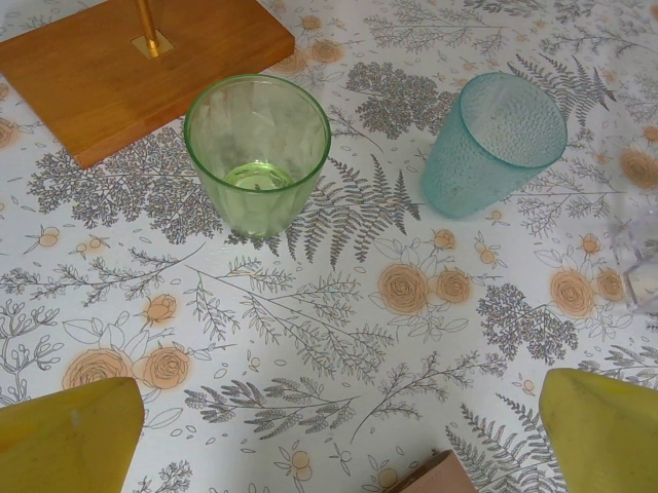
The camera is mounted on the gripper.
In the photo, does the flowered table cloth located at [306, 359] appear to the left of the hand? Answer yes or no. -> Yes
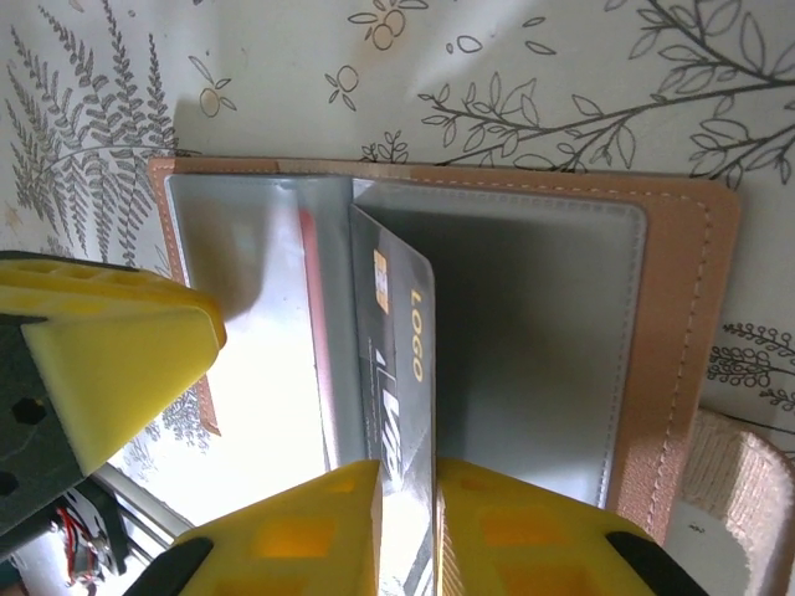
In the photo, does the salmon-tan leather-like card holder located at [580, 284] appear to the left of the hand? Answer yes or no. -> No
